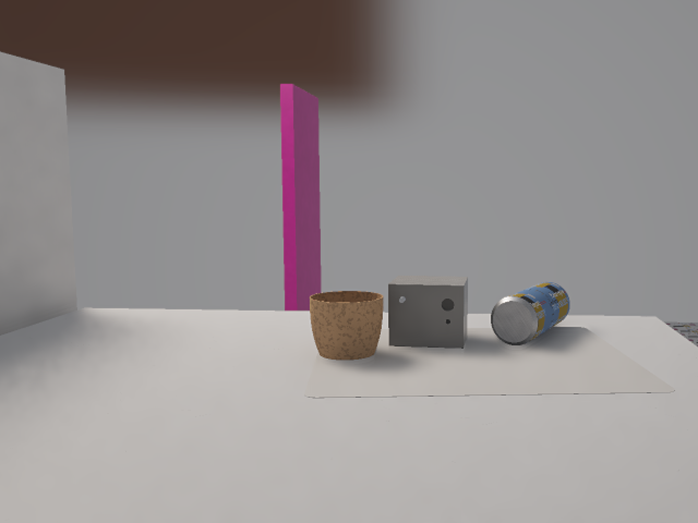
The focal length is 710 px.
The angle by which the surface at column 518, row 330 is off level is 90°.
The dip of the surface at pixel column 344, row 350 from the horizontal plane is 73°.
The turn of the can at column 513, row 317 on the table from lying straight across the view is 57°.
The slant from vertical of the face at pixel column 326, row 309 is 1°.
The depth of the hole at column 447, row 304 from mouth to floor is 1 centimeter.
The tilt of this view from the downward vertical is 84°.
